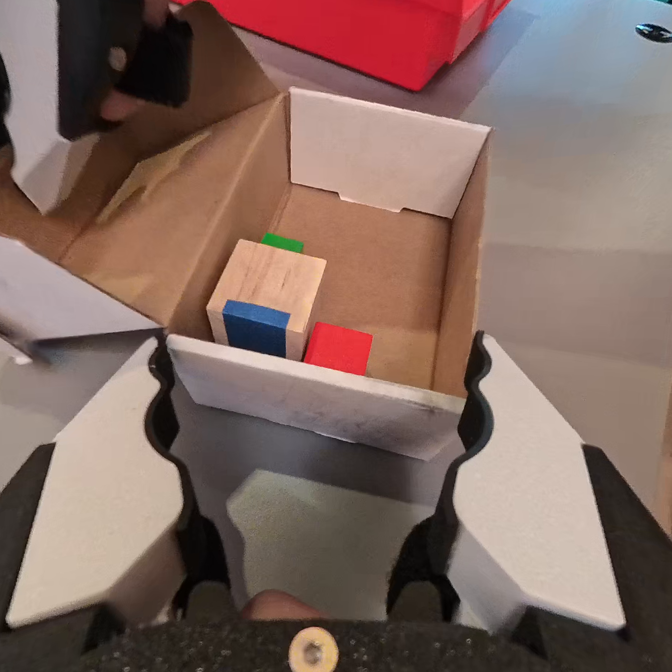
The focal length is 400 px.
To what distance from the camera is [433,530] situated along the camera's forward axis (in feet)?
0.260

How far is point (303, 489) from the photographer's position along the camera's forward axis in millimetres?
158

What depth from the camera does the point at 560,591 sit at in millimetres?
58

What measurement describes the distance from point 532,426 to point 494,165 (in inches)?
9.56

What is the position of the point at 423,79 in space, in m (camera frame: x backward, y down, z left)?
(-0.314, -0.182, -0.062)

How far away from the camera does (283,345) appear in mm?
159

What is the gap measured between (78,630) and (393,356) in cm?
16.0

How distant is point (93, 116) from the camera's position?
138 millimetres

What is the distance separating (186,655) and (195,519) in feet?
0.086

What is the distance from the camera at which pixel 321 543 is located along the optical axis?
14.7 cm

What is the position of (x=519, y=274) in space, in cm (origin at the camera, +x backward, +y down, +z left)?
(-23.4, -3.2, -10.2)

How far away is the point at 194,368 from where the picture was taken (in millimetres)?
137

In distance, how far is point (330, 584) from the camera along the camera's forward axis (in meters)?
0.140

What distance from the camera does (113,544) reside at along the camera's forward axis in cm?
6.1

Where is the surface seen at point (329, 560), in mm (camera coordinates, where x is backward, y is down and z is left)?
(-144, 86, 3)
